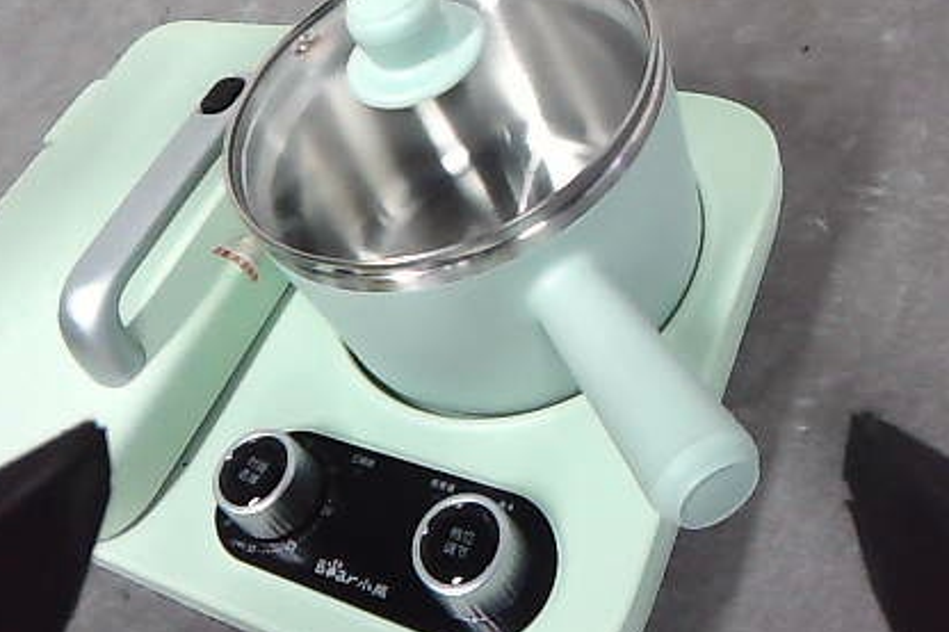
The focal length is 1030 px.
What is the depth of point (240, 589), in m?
0.36
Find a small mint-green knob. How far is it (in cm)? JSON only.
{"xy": [420, 42], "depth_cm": 32.0}
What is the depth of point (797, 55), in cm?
50.5
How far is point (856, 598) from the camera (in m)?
0.34
